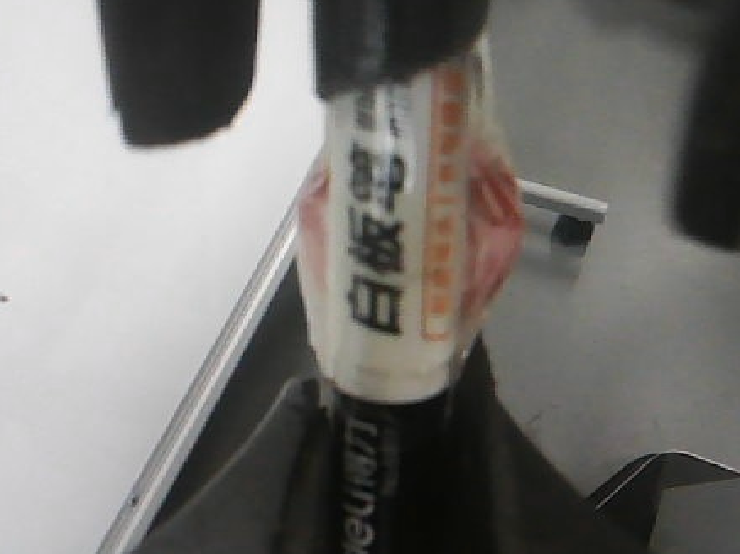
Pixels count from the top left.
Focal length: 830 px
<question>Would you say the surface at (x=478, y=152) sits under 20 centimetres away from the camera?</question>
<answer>Yes</answer>
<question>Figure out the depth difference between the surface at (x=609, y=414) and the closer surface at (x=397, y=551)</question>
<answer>Roughly 103.9 centimetres</answer>
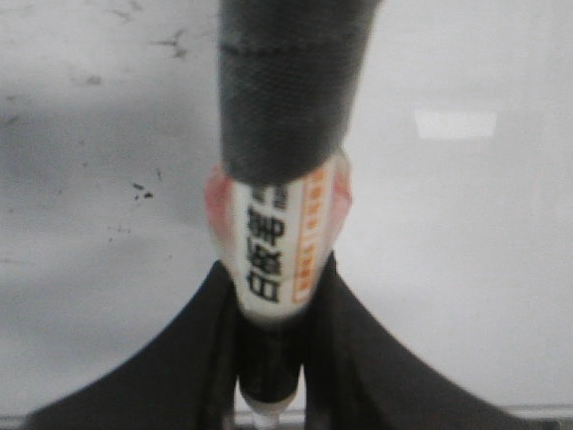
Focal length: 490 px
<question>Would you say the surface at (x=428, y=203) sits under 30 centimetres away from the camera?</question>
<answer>Yes</answer>
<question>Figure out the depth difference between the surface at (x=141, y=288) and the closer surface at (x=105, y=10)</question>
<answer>Roughly 7.1 centimetres</answer>
